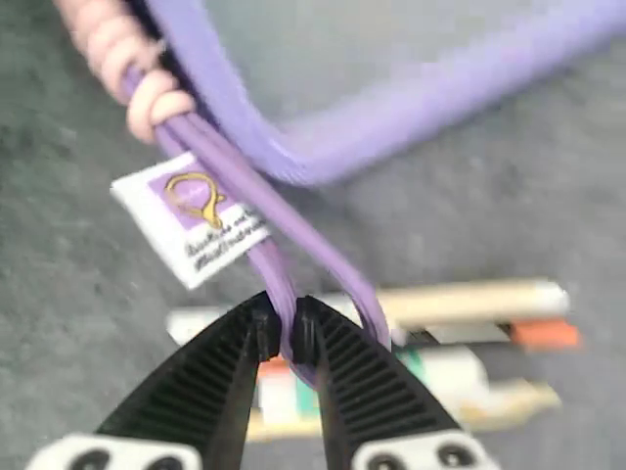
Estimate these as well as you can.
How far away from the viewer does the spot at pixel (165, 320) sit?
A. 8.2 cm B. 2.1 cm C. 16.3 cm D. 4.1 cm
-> C. 16.3 cm
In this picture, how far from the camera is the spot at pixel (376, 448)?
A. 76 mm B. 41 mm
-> A. 76 mm
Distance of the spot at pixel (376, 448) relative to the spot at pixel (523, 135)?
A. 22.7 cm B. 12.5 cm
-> B. 12.5 cm
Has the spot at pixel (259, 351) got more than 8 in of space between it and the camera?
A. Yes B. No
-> B. No
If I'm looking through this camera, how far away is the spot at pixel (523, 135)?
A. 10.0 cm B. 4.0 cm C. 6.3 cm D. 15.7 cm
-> D. 15.7 cm
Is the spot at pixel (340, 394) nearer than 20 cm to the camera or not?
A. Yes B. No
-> A. Yes
